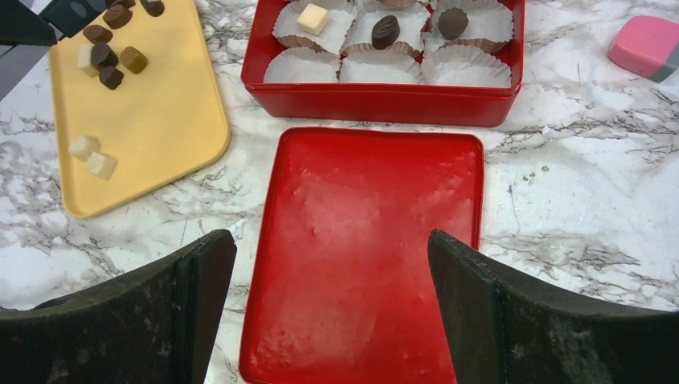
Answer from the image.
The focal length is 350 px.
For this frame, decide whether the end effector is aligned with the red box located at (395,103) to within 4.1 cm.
No.
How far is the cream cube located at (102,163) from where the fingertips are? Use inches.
14.7 in.
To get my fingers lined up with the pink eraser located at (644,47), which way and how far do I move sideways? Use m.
0.265 m to the right.
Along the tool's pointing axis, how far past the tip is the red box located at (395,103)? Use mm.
181 mm.
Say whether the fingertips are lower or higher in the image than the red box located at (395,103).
Lower.
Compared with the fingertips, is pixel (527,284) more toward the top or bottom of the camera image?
Bottom.
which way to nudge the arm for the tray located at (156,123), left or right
Left.
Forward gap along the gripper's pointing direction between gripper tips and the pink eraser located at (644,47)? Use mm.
203 mm.
